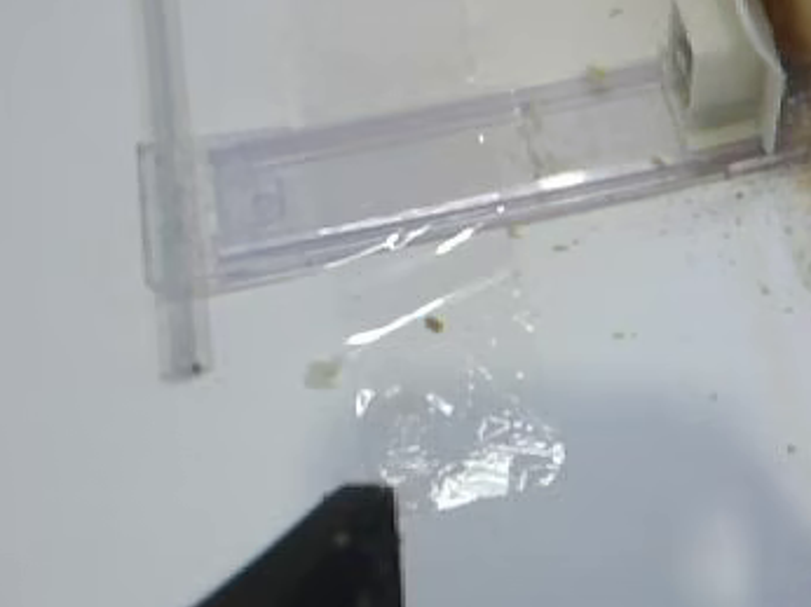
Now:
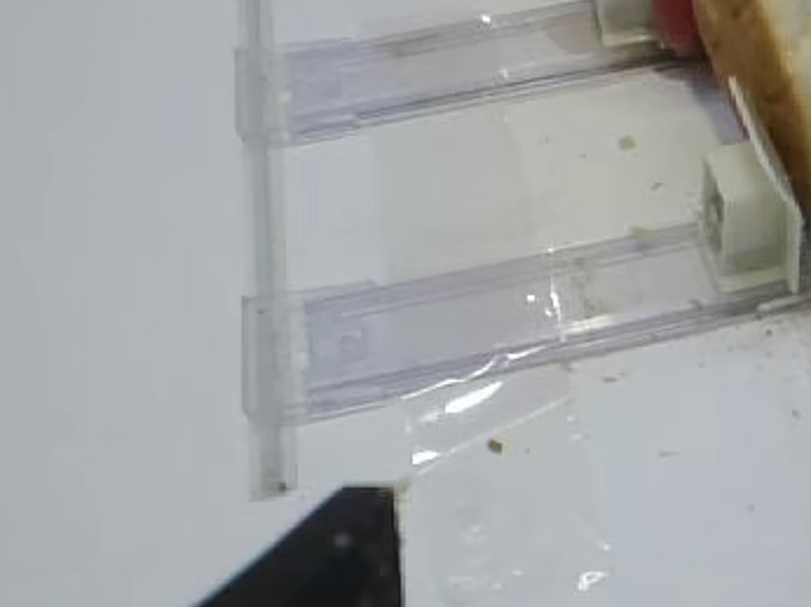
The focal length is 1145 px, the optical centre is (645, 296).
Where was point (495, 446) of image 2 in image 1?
[434, 325]
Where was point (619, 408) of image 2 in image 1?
[572, 283]
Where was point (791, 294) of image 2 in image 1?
[766, 153]
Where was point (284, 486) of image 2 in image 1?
[198, 367]
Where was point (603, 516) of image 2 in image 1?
[554, 406]
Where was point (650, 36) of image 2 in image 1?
out of view
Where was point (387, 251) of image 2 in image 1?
[304, 89]
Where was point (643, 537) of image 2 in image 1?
[597, 430]
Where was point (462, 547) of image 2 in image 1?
[400, 439]
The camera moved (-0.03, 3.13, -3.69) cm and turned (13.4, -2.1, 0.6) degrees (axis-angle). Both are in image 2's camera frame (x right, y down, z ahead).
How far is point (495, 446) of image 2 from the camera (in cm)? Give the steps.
In image 1: (434, 325)
Lens distortion: small
Without the rotation = (434, 325) rotated by (-13.4, 2.1, -0.6) degrees = (473, 601)
Disparity in y = 601 - 446 = 155 px
Pixels from centre = 601 - 296 = 305 px
Depth = (focal length · move down - pixels from centre · move ahead) / disparity = (1145 · 3.13 - 305 · (-3.69)) / 155 = (3583.85 - (-1125.45)) / 155 = 4709.3 / 155 = 30.4 cm
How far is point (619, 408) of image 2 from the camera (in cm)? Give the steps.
In image 1: (572, 283)
Lens distortion: small
Without the rotation = (572, 283) rotated by (-13.4, 2.1, -0.6) degrees = (614, 555)
Disparity in y = 555 - 408 = 147 px
Pixels from centre = 555 - 296 = 259 px
Depth = (focal length · move down - pixels from centre · move ahead) / disparity = (1145 · 3.13 - 259 · (-3.69)) / 147 = (3583.85 - (-955.71)) / 147 = 4539.56 / 147 = 30.9 cm
